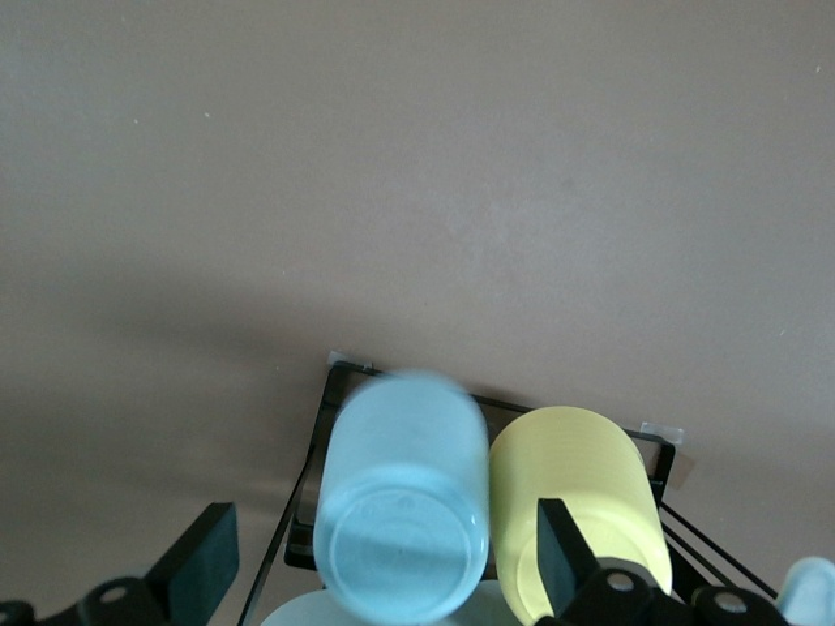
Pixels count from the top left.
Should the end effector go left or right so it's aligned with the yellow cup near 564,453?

right

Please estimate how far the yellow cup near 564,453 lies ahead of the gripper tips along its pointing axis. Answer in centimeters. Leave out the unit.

3.1

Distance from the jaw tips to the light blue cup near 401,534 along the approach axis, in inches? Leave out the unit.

0.3

